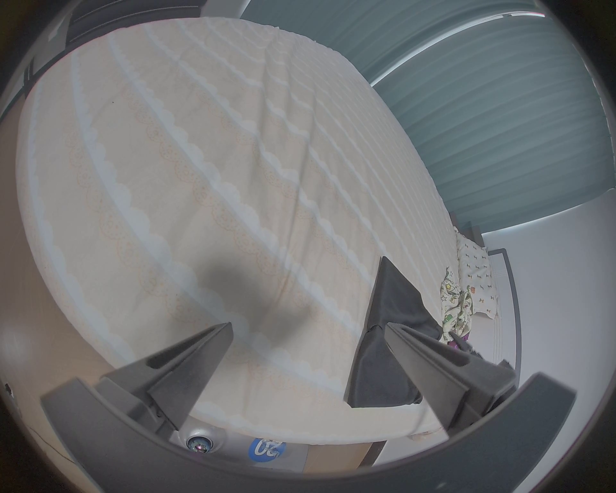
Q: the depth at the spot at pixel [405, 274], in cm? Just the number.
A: 32.7
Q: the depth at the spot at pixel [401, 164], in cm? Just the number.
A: 52.5
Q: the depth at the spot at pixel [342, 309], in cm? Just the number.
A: 19.6
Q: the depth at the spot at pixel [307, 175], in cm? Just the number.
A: 20.8
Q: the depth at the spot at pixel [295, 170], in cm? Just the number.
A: 19.6
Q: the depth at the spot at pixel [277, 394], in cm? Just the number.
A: 12.3
